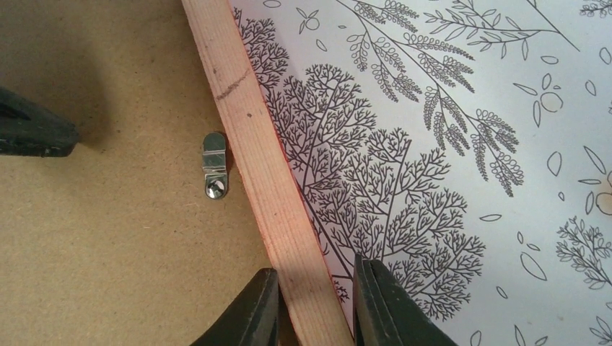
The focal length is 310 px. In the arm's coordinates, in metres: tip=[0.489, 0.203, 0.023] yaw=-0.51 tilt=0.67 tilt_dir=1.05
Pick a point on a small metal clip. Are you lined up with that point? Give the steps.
Small metal clip: at (213, 155)
Where the gripper would land, going straight down: (313, 285)
Gap right in the picture ~ -0.034 m
Gap up in the picture ~ 0.043 m
Picture right, in the arm's axes = (cos(yaw), sin(yaw)) = (cos(-0.51), sin(-0.51)) = (0.873, -0.488)
Picture up, in the arm's axes = (-sin(yaw), cos(yaw)) = (0.488, 0.873)
Move = gap right * picture right + gap up * picture up = -0.034 * (0.873, -0.488) + 0.043 * (0.488, 0.873) = (-0.009, 0.054) m
Target = tip + move = (0.489, 0.203) + (-0.009, 0.054) = (0.480, 0.257) m
Distance to move = sqrt((-0.009)**2 + 0.054**2) = 0.055 m
Lined up (within 0.02 m)? 0.055 >= 0.02, so no
